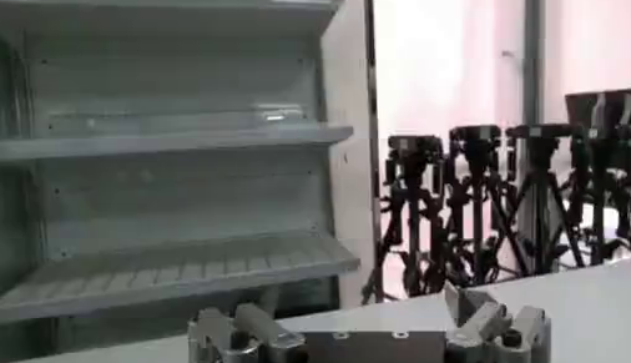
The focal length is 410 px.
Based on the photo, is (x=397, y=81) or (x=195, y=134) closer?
(x=195, y=134)

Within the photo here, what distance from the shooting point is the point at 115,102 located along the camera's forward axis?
134.6 cm

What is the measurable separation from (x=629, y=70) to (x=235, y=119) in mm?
2049

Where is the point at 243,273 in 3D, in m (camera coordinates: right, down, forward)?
(-0.185, 0.241, 1.079)

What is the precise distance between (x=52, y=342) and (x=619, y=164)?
200.6 cm

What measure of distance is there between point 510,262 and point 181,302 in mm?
1227

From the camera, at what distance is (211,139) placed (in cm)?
103.9

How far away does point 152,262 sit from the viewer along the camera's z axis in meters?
1.207

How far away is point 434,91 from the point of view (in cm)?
181.1

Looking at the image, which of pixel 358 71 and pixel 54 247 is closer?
pixel 358 71

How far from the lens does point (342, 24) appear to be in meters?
1.167

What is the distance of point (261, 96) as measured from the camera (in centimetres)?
145.3

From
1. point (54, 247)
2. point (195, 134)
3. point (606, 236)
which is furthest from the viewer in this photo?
point (606, 236)

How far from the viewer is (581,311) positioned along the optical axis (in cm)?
60.2

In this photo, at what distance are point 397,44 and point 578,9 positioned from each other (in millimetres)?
998

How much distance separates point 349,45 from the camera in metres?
1.115

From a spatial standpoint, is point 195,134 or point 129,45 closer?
point 195,134

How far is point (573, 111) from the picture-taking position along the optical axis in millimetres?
1954

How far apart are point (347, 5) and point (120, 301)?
0.951 m

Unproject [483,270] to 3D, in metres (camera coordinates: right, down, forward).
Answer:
(0.579, 0.305, 1.379)

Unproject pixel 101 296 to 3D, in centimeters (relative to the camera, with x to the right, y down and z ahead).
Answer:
(-50.9, 27.4, 99.9)

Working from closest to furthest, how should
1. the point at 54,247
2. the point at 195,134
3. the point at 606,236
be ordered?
1. the point at 195,134
2. the point at 54,247
3. the point at 606,236

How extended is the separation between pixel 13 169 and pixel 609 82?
2558 millimetres
